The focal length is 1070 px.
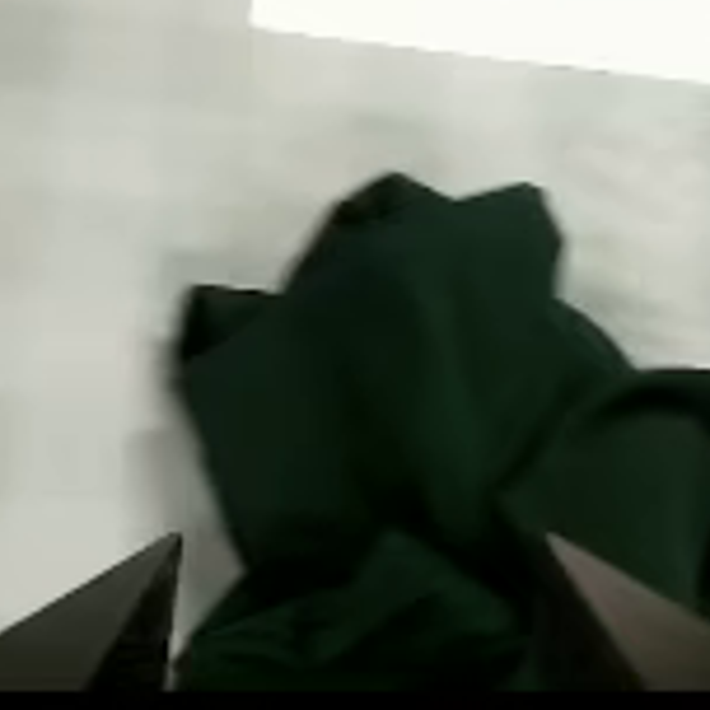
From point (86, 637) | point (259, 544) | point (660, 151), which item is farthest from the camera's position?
point (660, 151)

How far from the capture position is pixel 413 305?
14.19 inches

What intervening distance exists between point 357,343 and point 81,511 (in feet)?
0.384

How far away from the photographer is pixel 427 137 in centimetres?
46.0

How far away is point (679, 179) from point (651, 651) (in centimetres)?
37.7

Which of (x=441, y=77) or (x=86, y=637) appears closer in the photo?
(x=86, y=637)

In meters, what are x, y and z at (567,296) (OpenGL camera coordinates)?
(0.090, 0.025, -0.456)

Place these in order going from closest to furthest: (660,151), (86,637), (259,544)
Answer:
(86,637)
(259,544)
(660,151)

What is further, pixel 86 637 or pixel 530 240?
pixel 530 240

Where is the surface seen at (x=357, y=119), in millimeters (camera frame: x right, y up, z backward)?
(1, 100, -454)

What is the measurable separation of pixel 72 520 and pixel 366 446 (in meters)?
0.110

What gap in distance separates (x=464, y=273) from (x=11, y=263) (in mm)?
170

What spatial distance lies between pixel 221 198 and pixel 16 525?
0.490 ft

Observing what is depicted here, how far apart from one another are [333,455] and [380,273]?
6.4 cm

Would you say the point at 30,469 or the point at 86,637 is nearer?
the point at 86,637

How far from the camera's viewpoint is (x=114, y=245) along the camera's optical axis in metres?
0.415

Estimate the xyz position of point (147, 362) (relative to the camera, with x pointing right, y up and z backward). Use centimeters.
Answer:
(-7.8, -0.3, -40.3)

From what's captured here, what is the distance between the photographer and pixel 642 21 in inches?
19.78

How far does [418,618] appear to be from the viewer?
31.0 cm

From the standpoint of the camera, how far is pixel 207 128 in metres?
0.436

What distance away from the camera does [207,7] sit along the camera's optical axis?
1.483 ft

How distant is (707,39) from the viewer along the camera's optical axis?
50.9cm

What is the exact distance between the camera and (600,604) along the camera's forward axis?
0.161 m
